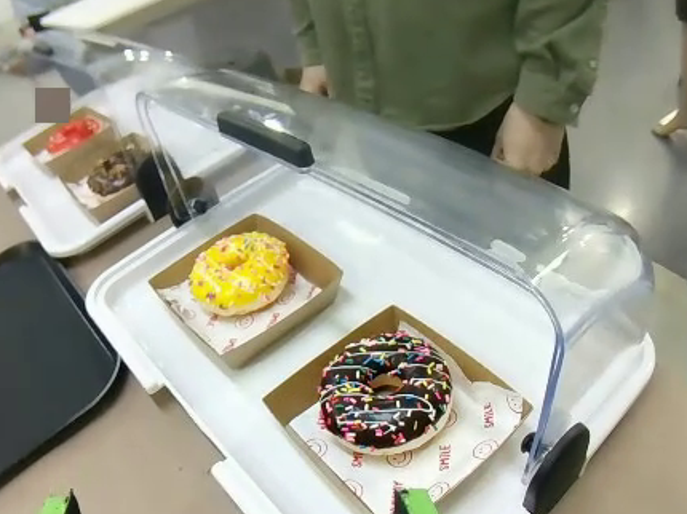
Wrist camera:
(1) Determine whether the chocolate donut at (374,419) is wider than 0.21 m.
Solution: No.
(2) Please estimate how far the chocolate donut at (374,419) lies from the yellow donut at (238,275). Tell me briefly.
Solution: I'd say 0.192 m.
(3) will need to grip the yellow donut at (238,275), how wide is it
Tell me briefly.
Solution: About 0.088 m.
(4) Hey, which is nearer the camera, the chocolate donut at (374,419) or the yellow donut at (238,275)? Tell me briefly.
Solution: Closer: the chocolate donut
